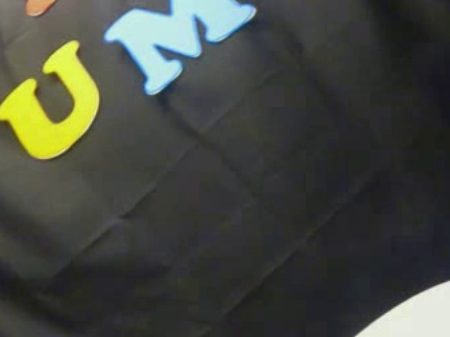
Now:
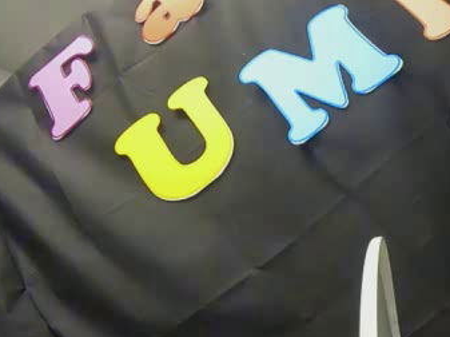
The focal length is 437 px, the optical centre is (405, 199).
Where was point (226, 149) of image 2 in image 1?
[92, 105]
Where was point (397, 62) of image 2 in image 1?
[250, 10]
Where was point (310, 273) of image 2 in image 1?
[165, 221]
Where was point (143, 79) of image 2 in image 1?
[24, 49]
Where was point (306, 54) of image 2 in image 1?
[166, 10]
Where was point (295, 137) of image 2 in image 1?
[151, 87]
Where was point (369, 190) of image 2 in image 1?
[219, 134]
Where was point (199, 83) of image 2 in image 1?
[71, 46]
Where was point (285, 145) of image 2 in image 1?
[142, 96]
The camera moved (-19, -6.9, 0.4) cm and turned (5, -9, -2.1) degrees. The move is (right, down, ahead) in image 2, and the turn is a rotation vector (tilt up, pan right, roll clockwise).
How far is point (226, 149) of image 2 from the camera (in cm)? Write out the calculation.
Same point in image 1: (92, 105)
Lens distortion: too large to triangulate
Depth by eye ~ 98.7 cm
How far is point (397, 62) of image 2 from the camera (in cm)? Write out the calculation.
Same point in image 1: (250, 10)
Lens distortion: too large to triangulate
Depth by eye ~ 105.5 cm
